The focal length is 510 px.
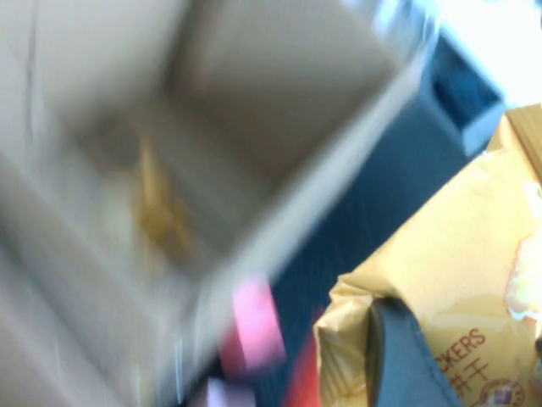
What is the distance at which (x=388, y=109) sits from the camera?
45.4cm

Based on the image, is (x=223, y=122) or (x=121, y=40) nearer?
(x=121, y=40)

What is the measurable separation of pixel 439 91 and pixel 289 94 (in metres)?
0.39

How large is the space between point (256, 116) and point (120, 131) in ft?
0.45

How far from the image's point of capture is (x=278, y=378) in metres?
0.42

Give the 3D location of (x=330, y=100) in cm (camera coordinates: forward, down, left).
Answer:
(48.7, -10.5, -6.0)

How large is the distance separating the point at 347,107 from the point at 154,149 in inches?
7.58

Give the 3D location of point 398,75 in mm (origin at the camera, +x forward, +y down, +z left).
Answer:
(441, -117, -112)

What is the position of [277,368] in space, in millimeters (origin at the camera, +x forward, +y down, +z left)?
(429, 132, -8)

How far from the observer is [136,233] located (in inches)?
17.30

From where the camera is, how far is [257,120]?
538 millimetres

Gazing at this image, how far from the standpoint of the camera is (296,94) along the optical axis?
501 mm

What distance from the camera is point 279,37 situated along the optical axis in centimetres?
46.7

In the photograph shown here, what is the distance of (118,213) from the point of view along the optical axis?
17.47 inches

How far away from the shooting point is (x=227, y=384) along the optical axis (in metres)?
0.40

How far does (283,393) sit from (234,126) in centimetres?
28.1

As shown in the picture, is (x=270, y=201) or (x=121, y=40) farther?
(x=270, y=201)

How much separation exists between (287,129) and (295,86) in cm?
4.8

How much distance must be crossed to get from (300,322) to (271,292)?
0.04m

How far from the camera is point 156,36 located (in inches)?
17.72
